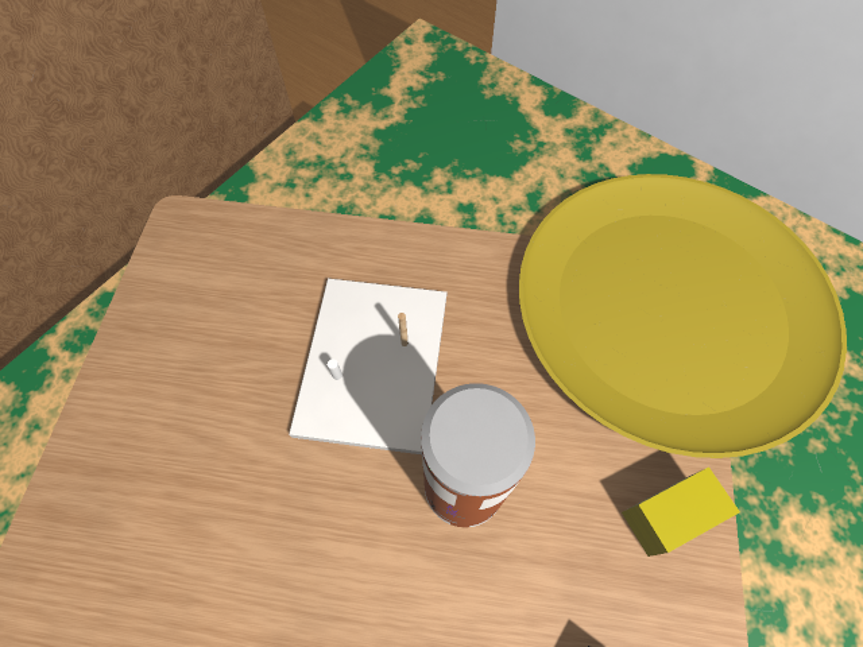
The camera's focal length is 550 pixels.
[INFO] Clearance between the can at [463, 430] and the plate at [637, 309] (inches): 2.6
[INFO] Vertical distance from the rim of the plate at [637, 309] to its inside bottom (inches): 0.5
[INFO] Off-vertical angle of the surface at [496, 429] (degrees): 90
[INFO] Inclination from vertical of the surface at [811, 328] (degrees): 71
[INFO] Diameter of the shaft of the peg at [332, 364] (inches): 0.3
